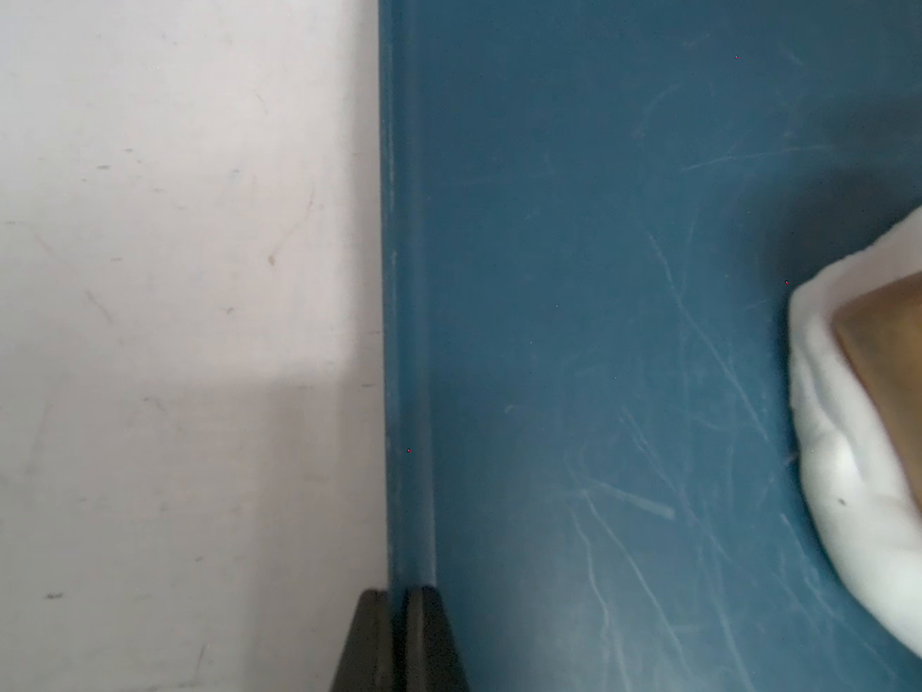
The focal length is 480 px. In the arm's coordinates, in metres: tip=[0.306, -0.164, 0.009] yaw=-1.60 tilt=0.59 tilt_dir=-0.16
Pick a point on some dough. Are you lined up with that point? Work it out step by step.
Dough: at (883, 550)
Going straight down, the gripper lands at: (408, 606)
Gap right in the picture ≈ 0.090 m
Gap up in the picture ≈ 0.012 m
Picture right, in the arm's axes = (cos(yaw), sin(yaw)) = (cos(-1.60), sin(-1.60)) = (-0.029, -1.000)
Picture up, in the arm's axes = (-sin(yaw), cos(yaw)) = (1.000, -0.029)
Move = gap right × picture right + gap up × picture up = 0.090 × (-0.029, -1.000) + 0.012 × (1.000, -0.029) = (0.009, -0.090) m
Goal = tip + move = (0.306, -0.164) + (0.009, -0.090) = (0.315, -0.254) m
Distance to move = √(0.009² + (-0.090)²) = 0.090 m
Lined up (within 0.02 m)? 0.090 ≥ 0.02, so no
